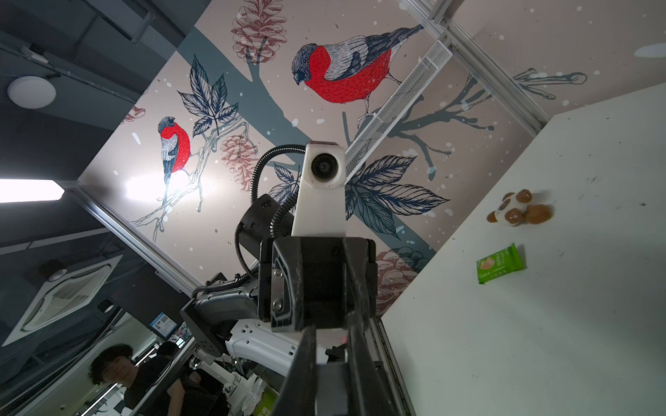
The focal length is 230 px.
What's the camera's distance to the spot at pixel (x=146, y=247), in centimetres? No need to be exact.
70 cm.
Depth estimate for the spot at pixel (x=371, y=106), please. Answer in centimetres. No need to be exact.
70 cm.
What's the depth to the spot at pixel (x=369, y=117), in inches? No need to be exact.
28 in.
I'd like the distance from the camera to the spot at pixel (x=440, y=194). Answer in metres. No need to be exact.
0.72 m.
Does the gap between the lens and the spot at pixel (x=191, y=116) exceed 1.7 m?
No.
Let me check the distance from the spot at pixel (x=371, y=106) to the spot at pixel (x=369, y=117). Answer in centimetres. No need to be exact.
3 cm.
